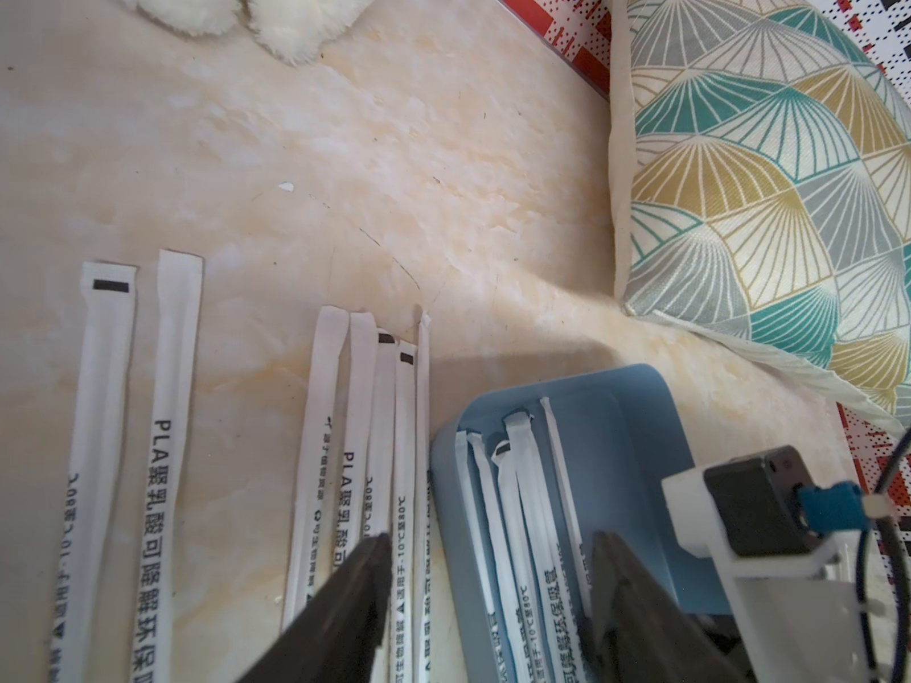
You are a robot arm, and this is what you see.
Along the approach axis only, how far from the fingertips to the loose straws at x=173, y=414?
About 58 millimeters.
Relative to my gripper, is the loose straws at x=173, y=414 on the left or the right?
Left.
